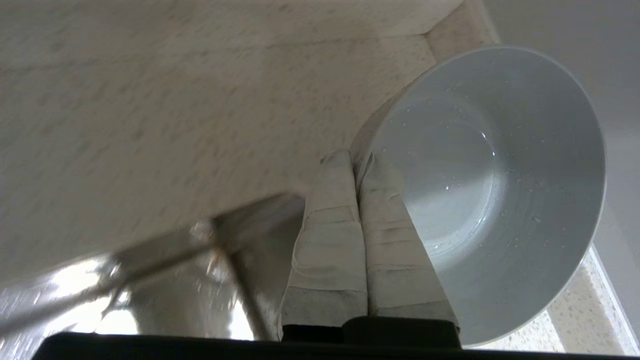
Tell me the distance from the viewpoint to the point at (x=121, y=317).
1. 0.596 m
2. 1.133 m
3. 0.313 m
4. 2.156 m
3. 0.313 m
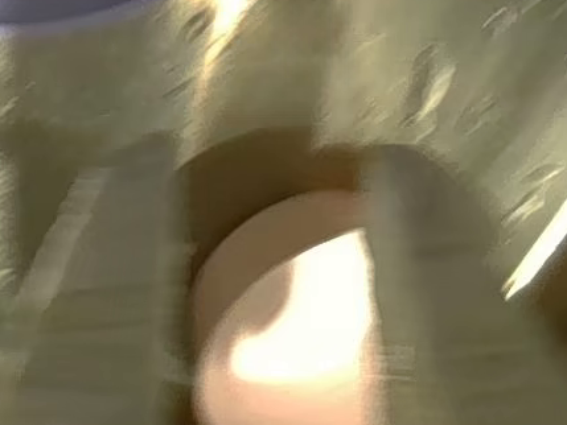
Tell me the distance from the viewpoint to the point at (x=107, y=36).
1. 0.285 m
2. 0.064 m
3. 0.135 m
1. 0.285 m
